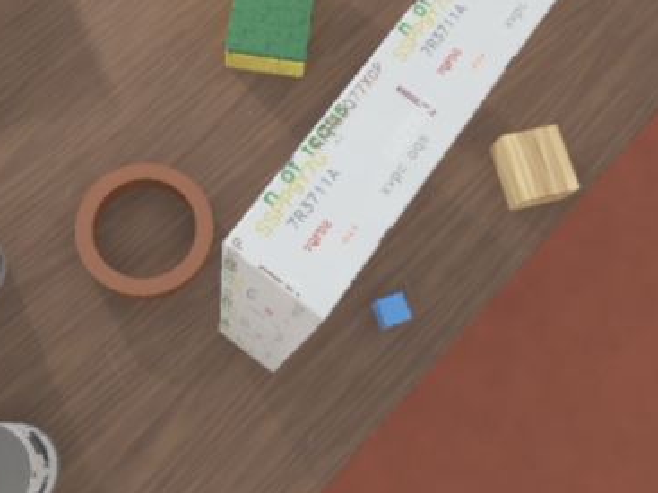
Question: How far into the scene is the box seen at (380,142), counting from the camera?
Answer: 32.7 cm

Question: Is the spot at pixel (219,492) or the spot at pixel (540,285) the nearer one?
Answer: the spot at pixel (219,492)

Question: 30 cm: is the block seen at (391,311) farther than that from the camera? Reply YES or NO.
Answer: YES

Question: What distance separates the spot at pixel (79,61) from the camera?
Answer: 62.0 cm

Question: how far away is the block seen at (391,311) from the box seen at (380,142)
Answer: 27.8 cm

